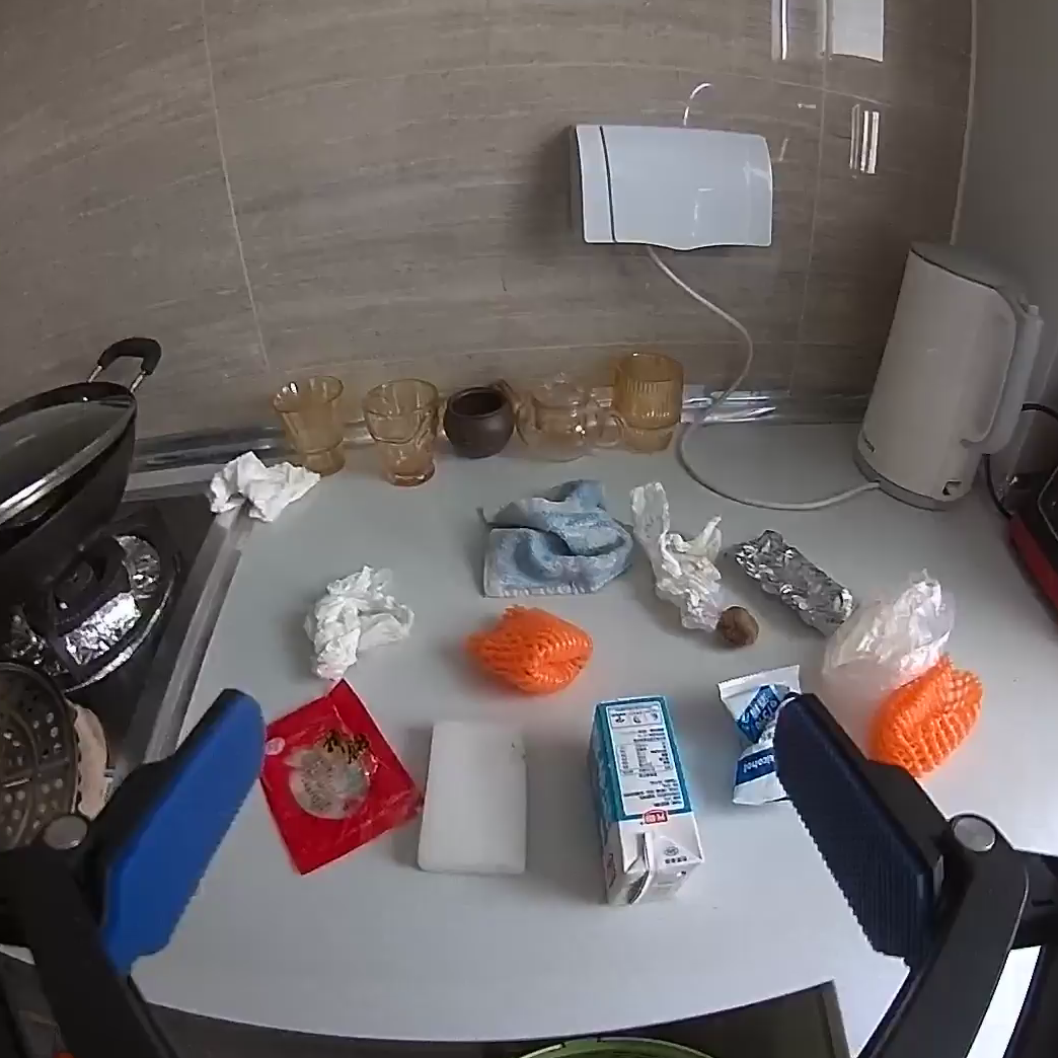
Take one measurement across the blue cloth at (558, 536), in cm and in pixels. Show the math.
Real span ≈ 11.4 cm
Endpoints: (488, 540), (629, 534)
Apparent span = √((629 − 488)² + (540 − 534)²) = 141 px
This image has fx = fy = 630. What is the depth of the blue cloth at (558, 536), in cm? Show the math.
Depth = focal length × real span ÷ apparent span = 630 × 11.4 ÷ 141 = 50.9 cm
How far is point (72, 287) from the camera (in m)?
0.526
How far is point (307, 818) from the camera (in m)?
0.351
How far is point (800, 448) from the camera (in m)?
0.642
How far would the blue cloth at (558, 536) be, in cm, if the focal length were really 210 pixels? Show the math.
Depth = focal length × real span ÷ apparent span = 210 × 11.4 ÷ 141 = 17.0 cm
